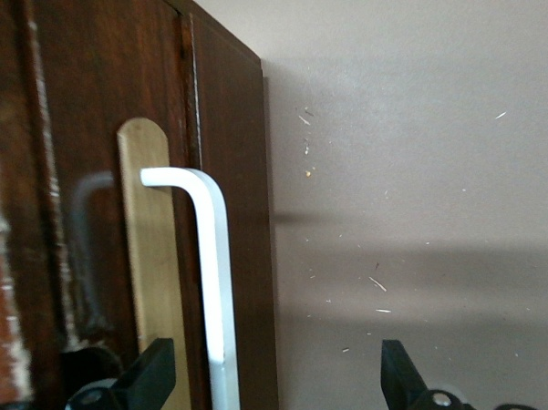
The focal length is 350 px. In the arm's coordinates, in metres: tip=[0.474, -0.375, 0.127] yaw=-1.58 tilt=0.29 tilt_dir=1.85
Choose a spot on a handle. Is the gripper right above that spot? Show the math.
Handle: at (217, 273)
Going straight down, the gripper lands at: (325, 272)
Gap right in the picture ≈ -0.016 m
Gap up in the picture ≈ 0.045 m
Picture right, in the arm's axes = (cos(yaw), sin(yaw)) = (cos(-1.58), sin(-1.58)) = (-0.009, -1.000)
Picture up, in the arm's axes = (-sin(yaw), cos(yaw)) = (1.000, -0.009)
Move = gap right × picture right + gap up × picture up = -0.016 × (-0.009, -1.000) + 0.045 × (1.000, -0.009) = (0.045, 0.016) m
New position = tip + move = (0.474, -0.375) + (0.045, 0.016) = (0.519, -0.359) m
Distance to move = √(0.045² + 0.016²) = 0.048 m
Lined up (within 0.02 m)? 0.048 ≥ 0.02, so no
